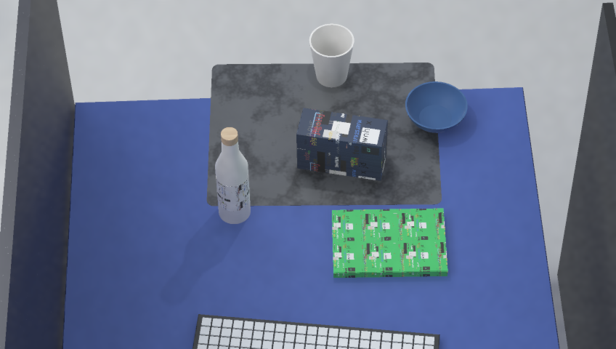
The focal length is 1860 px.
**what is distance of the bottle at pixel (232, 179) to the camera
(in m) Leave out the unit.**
3.37

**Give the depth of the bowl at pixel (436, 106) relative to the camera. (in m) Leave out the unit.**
3.64

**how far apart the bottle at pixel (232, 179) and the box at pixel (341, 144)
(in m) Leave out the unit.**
0.23

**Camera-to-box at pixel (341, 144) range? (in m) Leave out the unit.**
3.47

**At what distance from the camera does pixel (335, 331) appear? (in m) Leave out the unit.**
3.30

